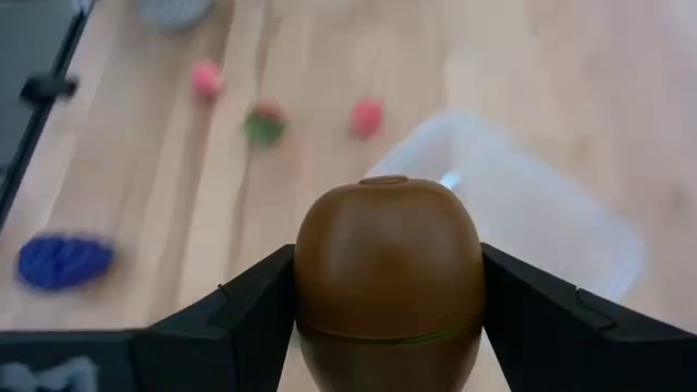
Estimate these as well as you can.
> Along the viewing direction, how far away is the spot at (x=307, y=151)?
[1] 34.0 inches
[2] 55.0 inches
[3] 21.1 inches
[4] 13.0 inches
4
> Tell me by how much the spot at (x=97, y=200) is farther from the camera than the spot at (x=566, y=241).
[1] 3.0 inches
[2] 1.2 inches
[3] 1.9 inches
3
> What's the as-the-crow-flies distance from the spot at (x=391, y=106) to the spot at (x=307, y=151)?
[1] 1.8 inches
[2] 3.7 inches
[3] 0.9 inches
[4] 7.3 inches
2
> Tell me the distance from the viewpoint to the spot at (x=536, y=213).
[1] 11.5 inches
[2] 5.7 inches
1
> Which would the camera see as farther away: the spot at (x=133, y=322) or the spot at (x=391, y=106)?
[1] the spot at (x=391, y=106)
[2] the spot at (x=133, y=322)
1
